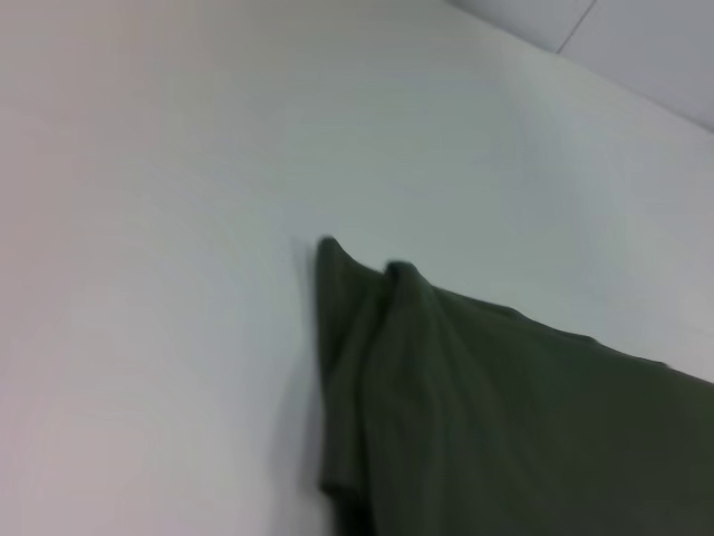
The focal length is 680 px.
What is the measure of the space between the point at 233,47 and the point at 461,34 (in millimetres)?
419

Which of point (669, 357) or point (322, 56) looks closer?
point (669, 357)

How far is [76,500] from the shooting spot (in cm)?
22.6

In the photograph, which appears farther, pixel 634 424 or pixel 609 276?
pixel 609 276

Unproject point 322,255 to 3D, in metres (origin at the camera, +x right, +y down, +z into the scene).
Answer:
(-0.015, -0.010, 0.373)

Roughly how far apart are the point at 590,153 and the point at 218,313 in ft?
1.88

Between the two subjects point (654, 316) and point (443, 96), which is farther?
point (443, 96)

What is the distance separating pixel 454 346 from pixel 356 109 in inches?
10.63

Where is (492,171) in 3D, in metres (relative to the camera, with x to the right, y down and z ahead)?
(0.124, -0.089, 0.594)

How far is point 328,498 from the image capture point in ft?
0.90

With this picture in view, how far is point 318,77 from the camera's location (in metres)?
0.56

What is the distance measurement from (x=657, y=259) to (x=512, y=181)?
15.9 centimetres

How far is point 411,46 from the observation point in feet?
2.41

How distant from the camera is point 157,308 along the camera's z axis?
30.2 centimetres

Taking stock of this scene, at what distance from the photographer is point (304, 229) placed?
1.311 feet

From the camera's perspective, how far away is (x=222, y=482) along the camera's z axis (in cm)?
25.6

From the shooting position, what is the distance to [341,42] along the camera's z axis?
64.7 centimetres

